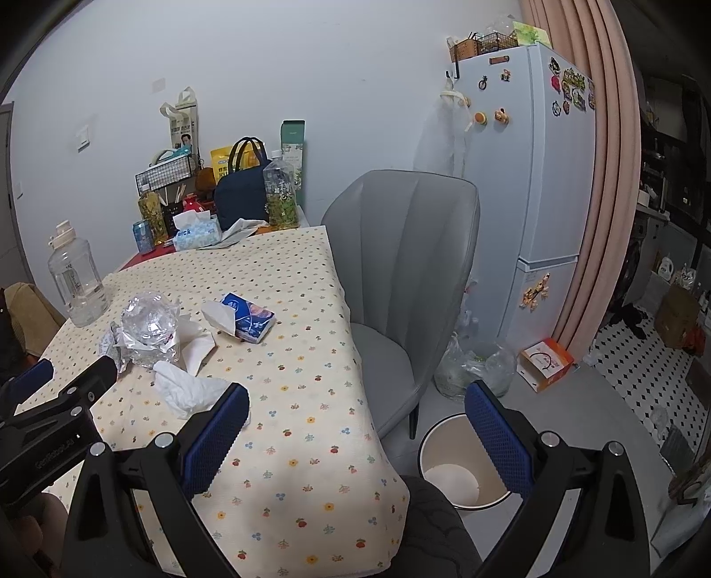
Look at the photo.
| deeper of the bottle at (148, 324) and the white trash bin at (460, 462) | the white trash bin |
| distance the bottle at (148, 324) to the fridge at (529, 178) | 1086 mm |
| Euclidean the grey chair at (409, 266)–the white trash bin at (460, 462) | 573 mm |
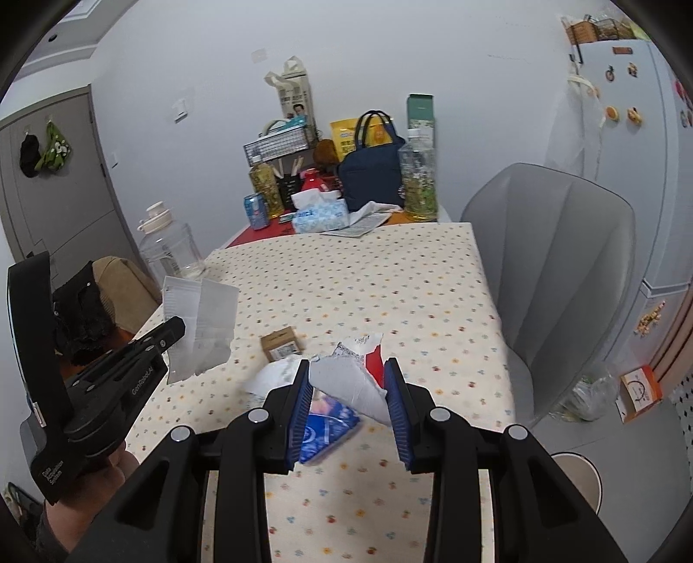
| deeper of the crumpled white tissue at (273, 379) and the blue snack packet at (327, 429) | the crumpled white tissue |
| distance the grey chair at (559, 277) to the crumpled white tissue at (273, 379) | 586 mm |
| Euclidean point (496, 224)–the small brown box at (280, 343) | 572 mm |
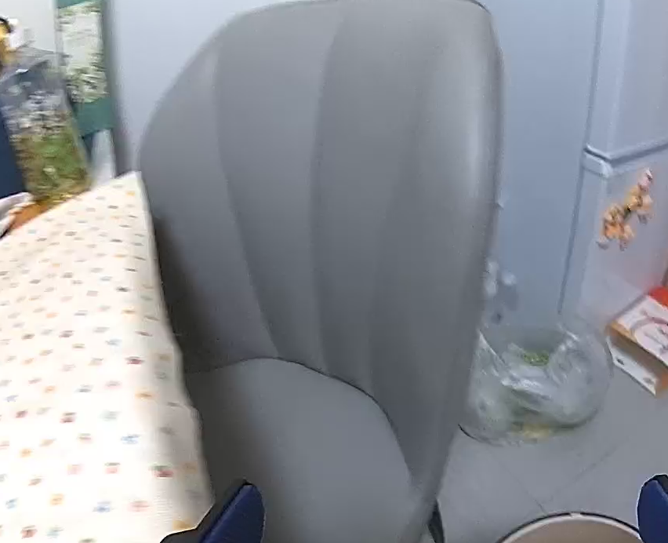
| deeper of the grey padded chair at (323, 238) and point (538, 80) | point (538, 80) |
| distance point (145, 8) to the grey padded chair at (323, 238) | 675 mm |
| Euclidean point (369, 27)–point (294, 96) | 117 mm |
